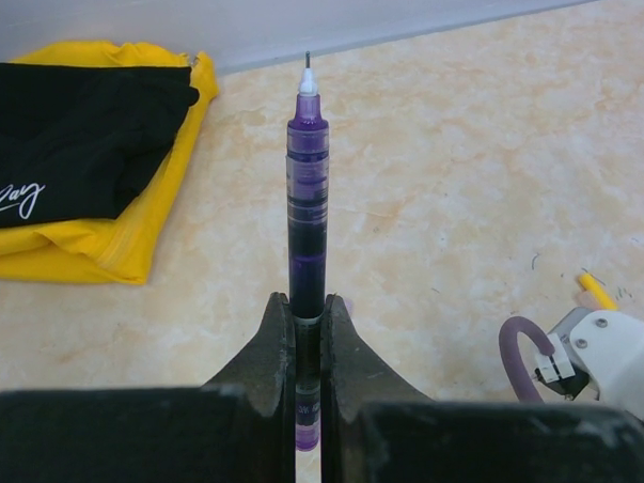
Prompt: For this photo, is the folded cloth located at (45, 172) or the purple pen located at (307, 204) closer to the camera? Format: JSON
Response: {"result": "purple pen"}

Prompt: How far off is the surface at (141, 86) from whoever took this picture? Report lengths in mm. Format: JSON
Response: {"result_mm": 464}

Prompt: Work out how far the surface at (453, 267) is from the camera's viewpoint. Report lengths in mm. Format: JSON
Response: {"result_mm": 443}

Prompt: camera to the surface at (334, 174) distance pls
Report lengths in mm. Format: JSON
Response: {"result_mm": 497}

